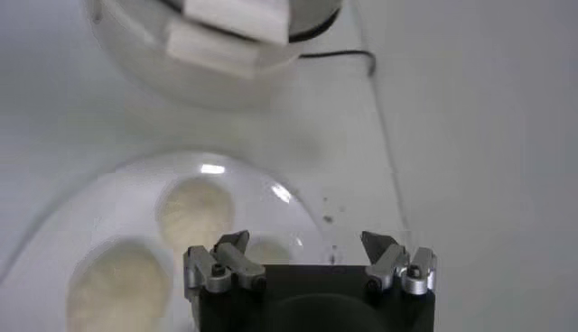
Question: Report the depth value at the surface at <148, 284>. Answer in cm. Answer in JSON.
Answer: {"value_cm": 30}

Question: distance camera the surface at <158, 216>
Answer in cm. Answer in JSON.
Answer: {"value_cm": 32}

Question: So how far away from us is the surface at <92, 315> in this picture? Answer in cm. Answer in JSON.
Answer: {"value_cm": 27}

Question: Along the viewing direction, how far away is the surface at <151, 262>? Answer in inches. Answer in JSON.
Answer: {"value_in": 12}

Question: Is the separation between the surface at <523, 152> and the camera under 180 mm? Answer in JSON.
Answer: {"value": false}

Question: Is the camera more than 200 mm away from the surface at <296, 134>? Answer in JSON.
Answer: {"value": true}

